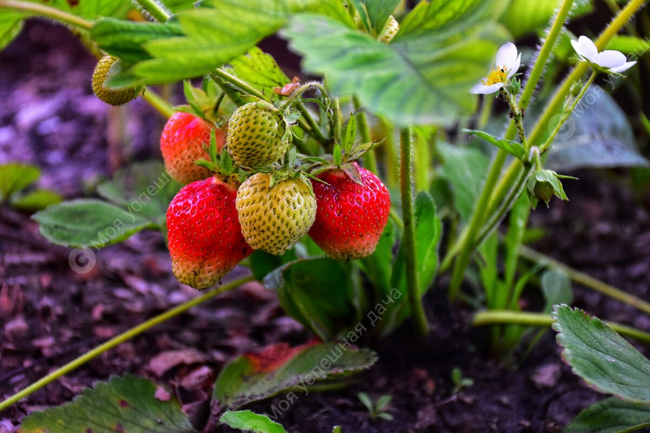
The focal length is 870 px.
Is point (x=51, y=307) farther from the camera than the small green leaflet near (x=500, y=143), or is it the other way around? Reply in plain English.
Answer: Point (x=51, y=307) sits farther back.
From the camera, how far is the green stalk near (x=409, y=229)? Measure in centimeters. Reply in plain English.
Answer: It's 35.5 centimetres away.
How distant is the white strawberry flower near (x=601, y=58) from the small green leaflet near (x=500, y=143)? Measure in centimeters. Reply in plain English.
Answer: It comes to 5.0 centimetres.
What distance separates the green leaf near (x=399, y=67) from the camera? Measure in centimeters. Reply in plain English.
Answer: That's 27.1 centimetres.
Check whether the distance from the camera to the pale yellow strawberry near (x=275, y=211) is below 66 centimetres.
Answer: yes
how far away is the red ripe strawberry near (x=205, y=232) from the camera in this shot
Measure in centimeters. Reply in plain English.
Answer: It's 33.5 centimetres away.
For this photo, is the white strawberry flower near (x=601, y=58) or point (x=473, y=364) closer to the camera? Reply in plain English.
Answer: Looks like the white strawberry flower near (x=601, y=58).
